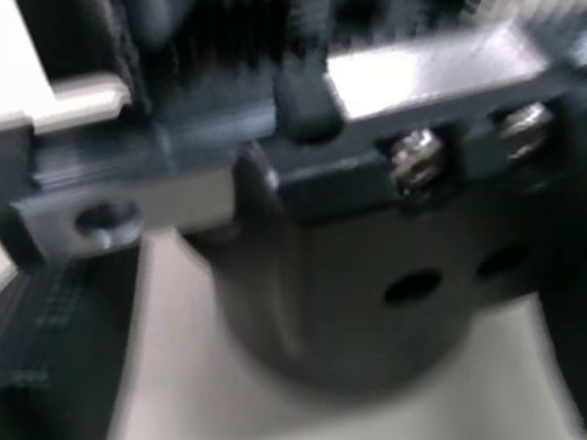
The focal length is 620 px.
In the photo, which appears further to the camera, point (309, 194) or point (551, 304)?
point (551, 304)

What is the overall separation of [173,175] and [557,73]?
38 millimetres

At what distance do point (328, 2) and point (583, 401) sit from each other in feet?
0.181

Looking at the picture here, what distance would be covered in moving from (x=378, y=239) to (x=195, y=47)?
29mm

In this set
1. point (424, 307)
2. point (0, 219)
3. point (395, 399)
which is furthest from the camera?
point (395, 399)

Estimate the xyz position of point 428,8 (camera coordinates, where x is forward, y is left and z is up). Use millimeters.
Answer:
(72, -16, 25)

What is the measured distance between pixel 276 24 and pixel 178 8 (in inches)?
0.44

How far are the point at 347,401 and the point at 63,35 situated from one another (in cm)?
7.0

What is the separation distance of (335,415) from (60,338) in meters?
0.051

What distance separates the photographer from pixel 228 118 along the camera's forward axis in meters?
0.061

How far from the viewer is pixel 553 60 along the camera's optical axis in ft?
0.195

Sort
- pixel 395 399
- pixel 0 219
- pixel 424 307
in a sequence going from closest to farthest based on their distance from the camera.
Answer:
pixel 0 219 → pixel 424 307 → pixel 395 399

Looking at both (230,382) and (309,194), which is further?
(230,382)

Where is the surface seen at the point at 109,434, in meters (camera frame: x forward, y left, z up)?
(0.073, 0.021, -0.024)

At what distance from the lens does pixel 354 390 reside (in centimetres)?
9.8

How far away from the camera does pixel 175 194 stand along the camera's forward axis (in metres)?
0.060

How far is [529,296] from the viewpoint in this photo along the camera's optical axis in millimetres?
78

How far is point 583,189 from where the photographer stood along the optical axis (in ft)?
0.204

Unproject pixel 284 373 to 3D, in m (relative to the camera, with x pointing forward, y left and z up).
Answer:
(0.096, 0.002, -0.023)

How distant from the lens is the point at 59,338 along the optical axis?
0.061 meters

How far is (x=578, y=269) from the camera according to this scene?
2.94 inches

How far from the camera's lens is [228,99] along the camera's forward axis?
0.062 metres

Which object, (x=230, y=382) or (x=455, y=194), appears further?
(x=230, y=382)
